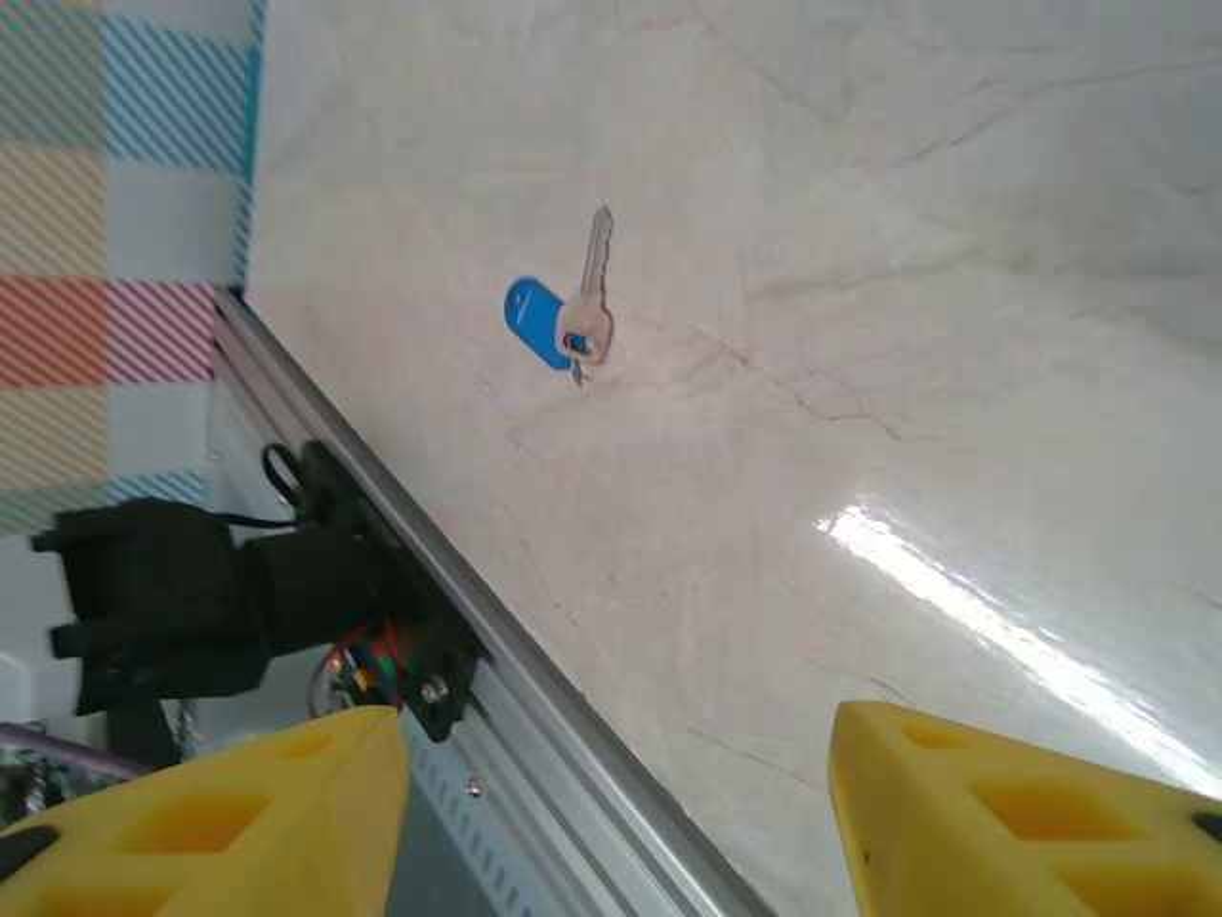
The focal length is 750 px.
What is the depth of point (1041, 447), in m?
0.164
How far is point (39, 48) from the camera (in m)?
0.454
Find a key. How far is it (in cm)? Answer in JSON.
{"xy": [583, 325], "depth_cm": 26.9}
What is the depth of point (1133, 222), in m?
0.148
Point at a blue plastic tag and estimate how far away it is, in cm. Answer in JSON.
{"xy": [531, 306], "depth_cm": 28.9}
